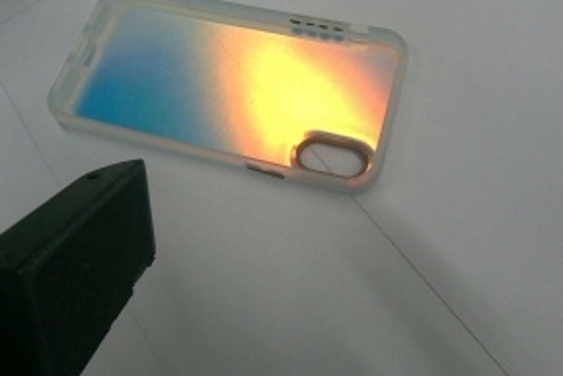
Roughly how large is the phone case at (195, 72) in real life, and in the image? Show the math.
Real size ≈ 14.9 cm
Endpoints: (78, 46), (392, 116)
Size in the image = √((392 − 78)² + (116 − 46)²) = 322 px
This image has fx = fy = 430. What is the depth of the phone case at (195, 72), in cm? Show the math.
Distance from the camera = focal length × real size ÷ size in the image = 430 × 14.9 ÷ 322 = 19.9 cm
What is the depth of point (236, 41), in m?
0.196
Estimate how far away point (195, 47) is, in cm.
19.6
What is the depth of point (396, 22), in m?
0.195
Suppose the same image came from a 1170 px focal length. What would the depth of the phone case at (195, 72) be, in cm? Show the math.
Distance from the camera = focal length × real size ÷ size in the image = 1170 × 14.9 ÷ 322 = 54.1 cm
